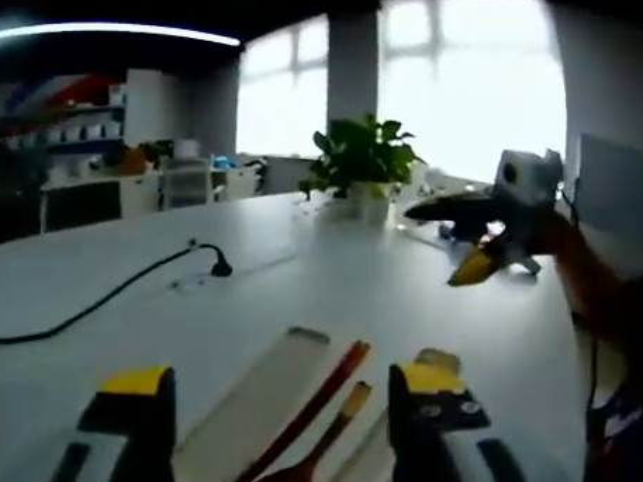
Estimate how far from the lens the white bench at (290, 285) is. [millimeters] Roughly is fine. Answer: 483
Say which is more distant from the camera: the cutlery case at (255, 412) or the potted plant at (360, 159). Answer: potted plant
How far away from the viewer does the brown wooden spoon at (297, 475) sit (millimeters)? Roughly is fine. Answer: 159
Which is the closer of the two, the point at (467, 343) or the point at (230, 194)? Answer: point at (467, 343)
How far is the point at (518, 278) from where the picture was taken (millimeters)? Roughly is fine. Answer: 572
